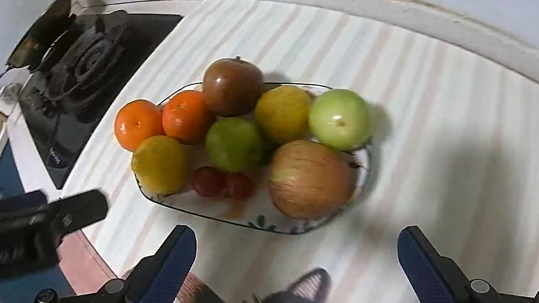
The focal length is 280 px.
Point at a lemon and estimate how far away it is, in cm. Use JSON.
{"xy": [283, 108], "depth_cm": 25.4}
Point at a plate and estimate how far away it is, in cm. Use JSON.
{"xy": [256, 213], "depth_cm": 25.8}
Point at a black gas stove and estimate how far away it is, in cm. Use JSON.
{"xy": [91, 62], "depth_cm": 46.2}
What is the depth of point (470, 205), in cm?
23.2
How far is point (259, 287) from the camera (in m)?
0.242
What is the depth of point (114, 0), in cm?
63.0
